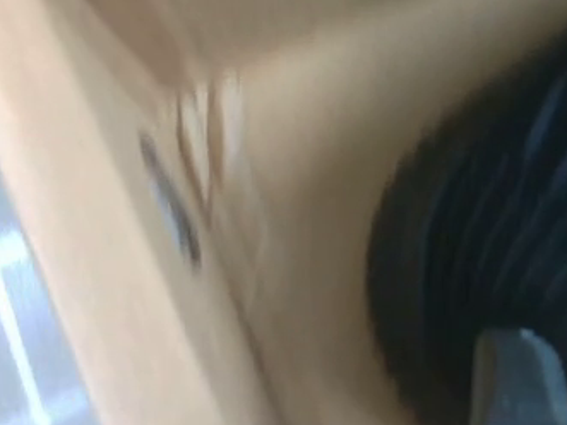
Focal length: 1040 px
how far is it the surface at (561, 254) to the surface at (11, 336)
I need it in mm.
138 millimetres

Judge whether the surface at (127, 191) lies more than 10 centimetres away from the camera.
yes

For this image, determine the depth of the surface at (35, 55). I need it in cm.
13.4 centimetres

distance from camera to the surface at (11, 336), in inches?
10.1 inches

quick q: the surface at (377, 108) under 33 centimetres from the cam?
yes

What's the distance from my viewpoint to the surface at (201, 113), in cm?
25.4 centimetres

